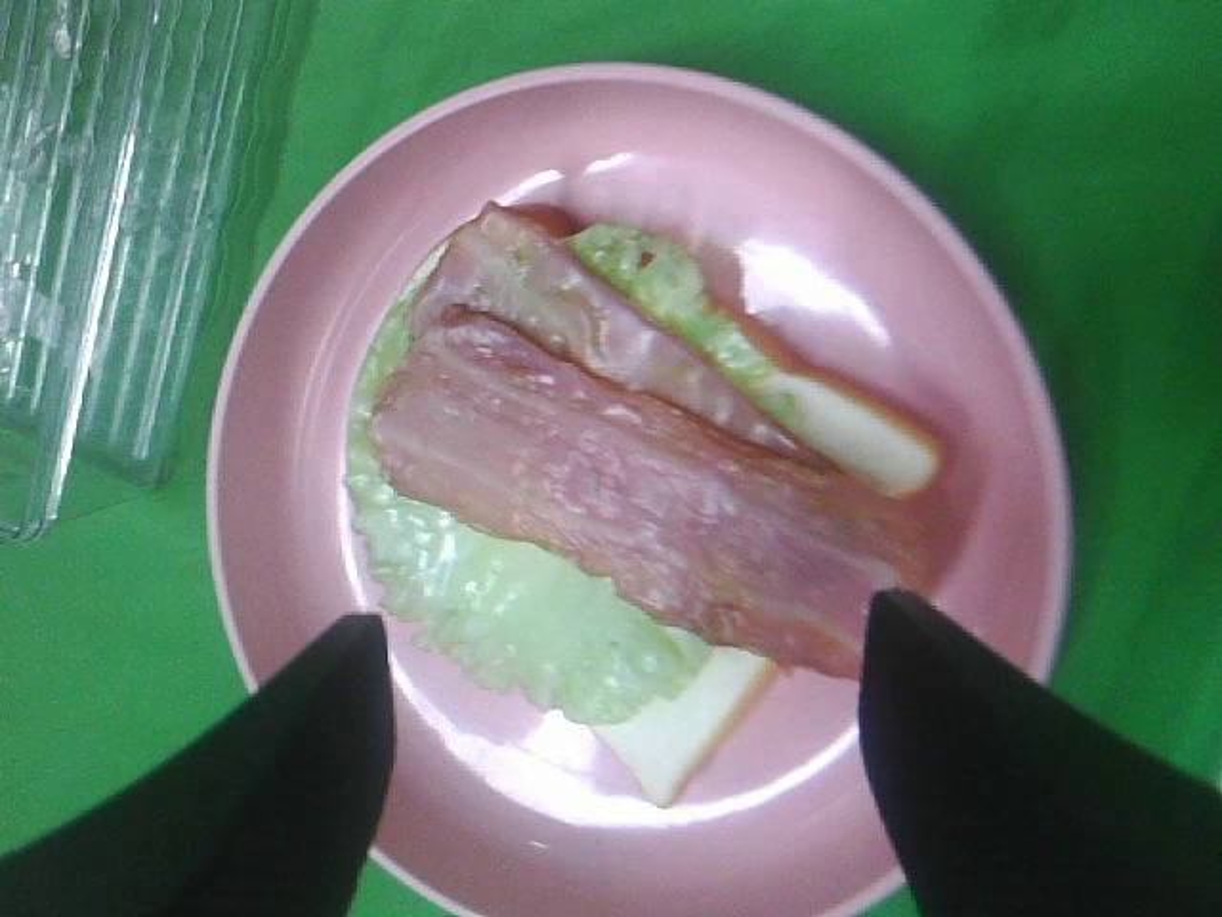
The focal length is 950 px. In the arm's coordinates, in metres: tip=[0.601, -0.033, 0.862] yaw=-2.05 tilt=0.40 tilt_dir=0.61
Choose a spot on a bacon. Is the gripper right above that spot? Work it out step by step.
Bacon: pixel (753, 549)
Spot straight below the gripper: (752, 499)
Gap right in the picture ≈ 0.000 m
Gap up in the picture ≈ -0.011 m
Picture right, in the arm's axes = (cos(yaw), sin(yaw)) = (cos(-2.05), sin(-2.05)) = (-0.461, -0.887)
Picture up, in the arm's axes = (-sin(yaw), cos(yaw)) = (0.887, -0.461)
Move = gap right * picture right + gap up * picture up = 0.000 * (-0.461, -0.887) + (-0.011) * (0.887, -0.461) = (-0.010, 0.005) m
Goal = tip + move = (0.601, -0.033) + (-0.010, 0.005) = (0.591, -0.028) m
Length of the move = sqrt((-0.010)^2 + 0.005^2) = 0.011 m
Lined up (within 0.02 m)? 0.011 < 0.02, so yes
